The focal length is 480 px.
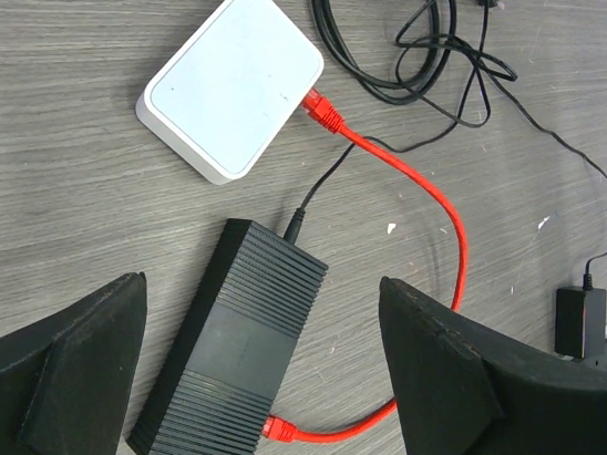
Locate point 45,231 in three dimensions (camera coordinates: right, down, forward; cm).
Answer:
(-12.9, 0.2, 22.9)

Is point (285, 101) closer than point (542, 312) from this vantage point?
Yes

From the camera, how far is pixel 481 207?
17.81 inches

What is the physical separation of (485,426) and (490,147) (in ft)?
1.387

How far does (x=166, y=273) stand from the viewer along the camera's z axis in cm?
26.8

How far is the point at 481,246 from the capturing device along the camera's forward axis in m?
0.454

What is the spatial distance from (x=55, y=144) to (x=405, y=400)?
204 mm

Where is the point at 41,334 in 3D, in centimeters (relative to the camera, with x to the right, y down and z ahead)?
(-5.1, 2.1, 8.8)

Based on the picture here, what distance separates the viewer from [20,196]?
0.221 metres

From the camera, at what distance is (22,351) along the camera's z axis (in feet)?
0.261

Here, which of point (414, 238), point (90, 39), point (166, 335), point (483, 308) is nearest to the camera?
point (90, 39)

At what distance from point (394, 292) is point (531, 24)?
0.480 metres

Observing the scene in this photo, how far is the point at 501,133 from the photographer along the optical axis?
47.2 centimetres

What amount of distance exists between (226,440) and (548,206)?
42.7 cm

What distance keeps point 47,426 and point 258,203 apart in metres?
0.232

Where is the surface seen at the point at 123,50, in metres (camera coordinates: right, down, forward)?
(-0.097, -0.096, 0.250)

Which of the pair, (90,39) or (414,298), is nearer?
(414,298)

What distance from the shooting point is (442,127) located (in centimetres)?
41.6

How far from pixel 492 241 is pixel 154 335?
33.3 centimetres

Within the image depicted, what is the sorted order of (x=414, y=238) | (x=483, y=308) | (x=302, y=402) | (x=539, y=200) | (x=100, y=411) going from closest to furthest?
(x=100, y=411) < (x=302, y=402) < (x=414, y=238) < (x=483, y=308) < (x=539, y=200)

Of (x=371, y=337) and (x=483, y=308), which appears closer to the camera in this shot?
(x=371, y=337)

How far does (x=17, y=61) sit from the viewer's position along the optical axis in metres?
0.219

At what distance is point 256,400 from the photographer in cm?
27.7
